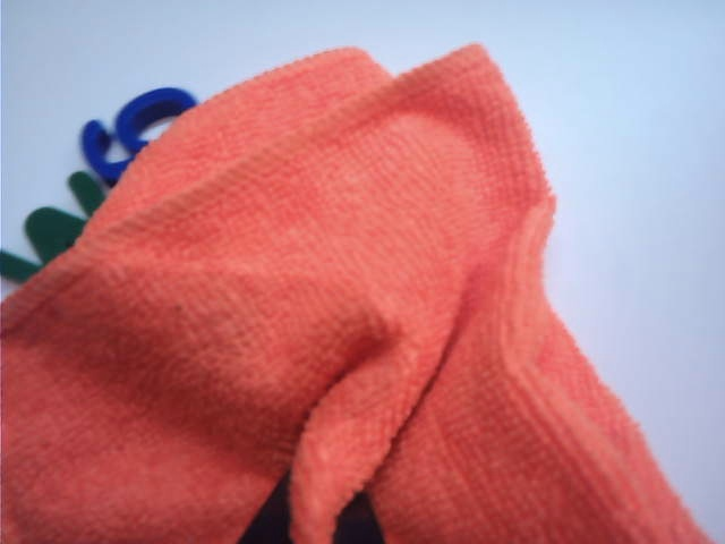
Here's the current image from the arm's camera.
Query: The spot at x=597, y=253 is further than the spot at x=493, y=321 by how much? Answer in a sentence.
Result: The spot at x=597, y=253 is farther by 0.027 m.
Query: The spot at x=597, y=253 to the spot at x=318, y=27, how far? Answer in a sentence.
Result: I get 0.099 m.
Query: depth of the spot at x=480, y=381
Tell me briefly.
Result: Close to 0.098 m.
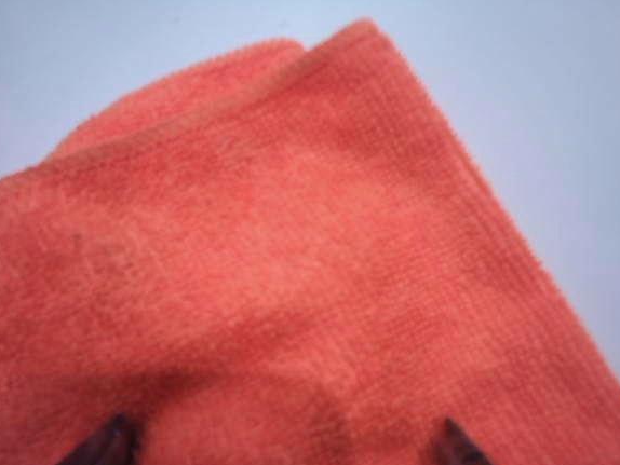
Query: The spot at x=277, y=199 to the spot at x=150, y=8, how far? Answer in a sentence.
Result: I get 0.087 m.
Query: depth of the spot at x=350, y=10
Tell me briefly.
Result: Close to 0.163 m.
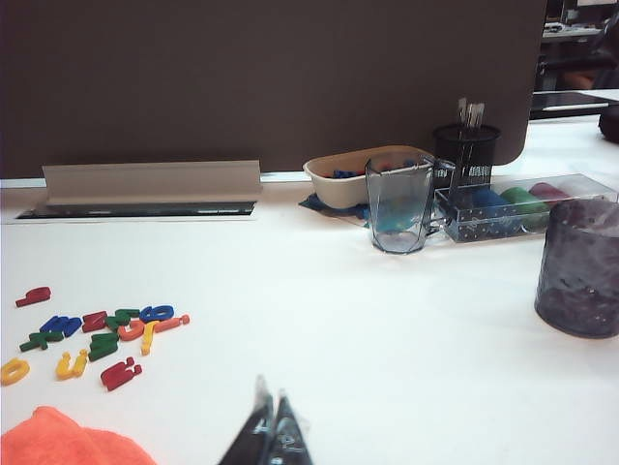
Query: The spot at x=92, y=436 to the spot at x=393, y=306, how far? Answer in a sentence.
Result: I get 0.268 m.
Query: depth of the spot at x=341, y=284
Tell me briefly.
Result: Close to 0.467 m.
